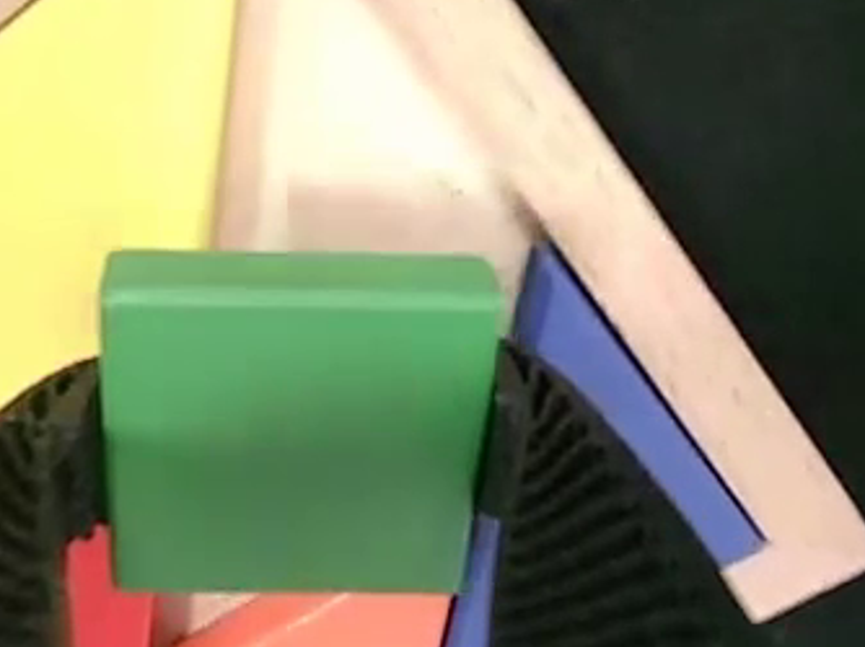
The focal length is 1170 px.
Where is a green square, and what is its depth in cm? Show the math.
Pixel: (296, 399)
Opposite edges: (104, 421), (485, 421)
Apparent size = 485 - 104 = 381 px
True size ~ 3.9 cm
Distance from the camera = focal length * true size / apparent size = 1170 * 3.9 / 381 = 12.0 cm
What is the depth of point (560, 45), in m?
0.126
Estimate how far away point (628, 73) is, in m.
0.128
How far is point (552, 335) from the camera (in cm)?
13.2
